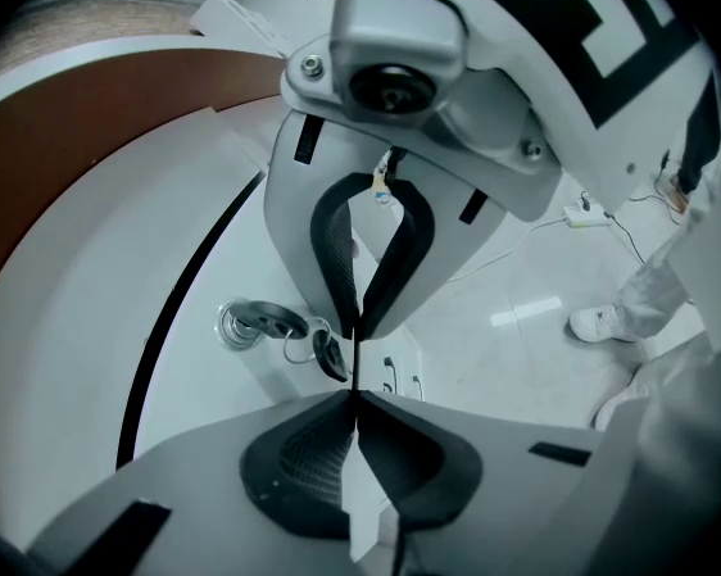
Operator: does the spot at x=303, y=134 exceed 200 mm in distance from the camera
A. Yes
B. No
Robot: B
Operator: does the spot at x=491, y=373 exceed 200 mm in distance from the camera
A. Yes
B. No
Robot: A
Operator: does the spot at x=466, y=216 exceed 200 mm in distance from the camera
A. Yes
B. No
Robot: B
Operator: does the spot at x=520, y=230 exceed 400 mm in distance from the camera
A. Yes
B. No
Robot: A
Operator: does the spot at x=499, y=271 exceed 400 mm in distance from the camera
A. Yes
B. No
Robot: A
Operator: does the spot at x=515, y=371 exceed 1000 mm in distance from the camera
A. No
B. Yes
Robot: A
